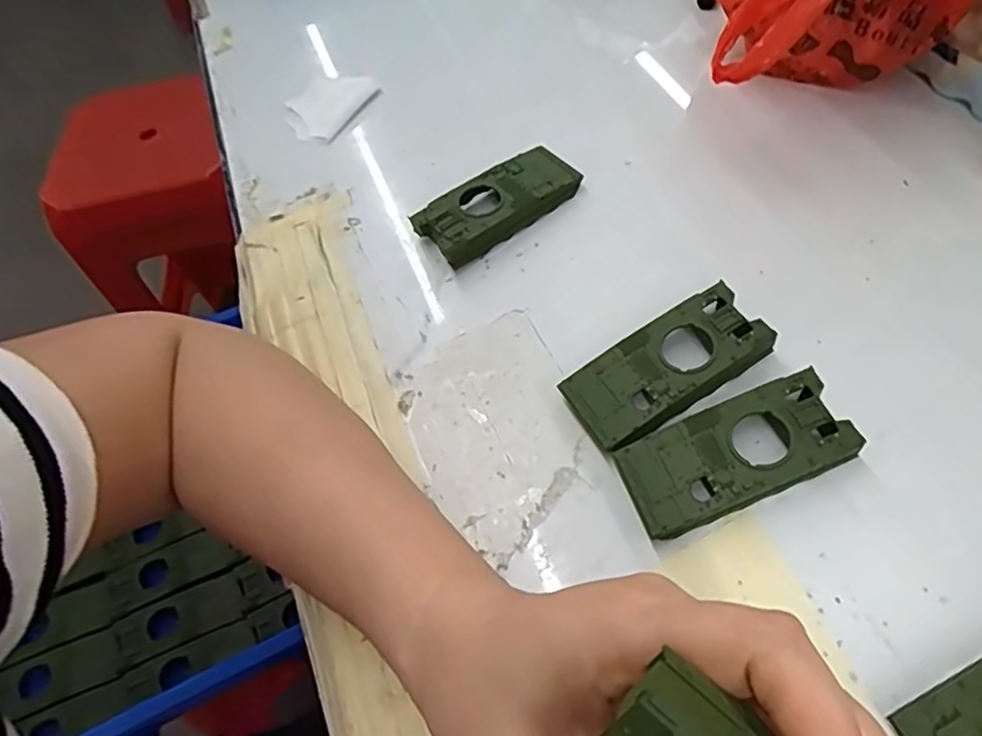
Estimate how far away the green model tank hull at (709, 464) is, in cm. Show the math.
Edges: (639, 517), (852, 423)
Actual span: about 10.7 cm
Span in the image = sqrt((852 - 639)^2 + (517 - 423)^2) = 233 px
Focal length: about 650 px
Depth = focal length * actual span / span in the image = 650 * 10.7 / 233 = 29.8 cm
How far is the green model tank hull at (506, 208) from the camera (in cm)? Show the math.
Edges: (434, 243), (562, 160)
Actual span: about 9.7 cm
Span in the image = sqrt((562 - 434)^2 + (243 - 160)^2) = 153 px
Depth = focal length * actual span / span in the image = 650 * 9.7 / 153 = 41.2 cm
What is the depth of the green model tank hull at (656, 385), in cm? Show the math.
Edges: (588, 433), (762, 320)
Actual span: about 10.6 cm
Span in the image = sqrt((762 - 588)^2 + (433 - 320)^2) = 207 px
Depth = focal length * actual span / span in the image = 650 * 10.6 / 207 = 33.3 cm
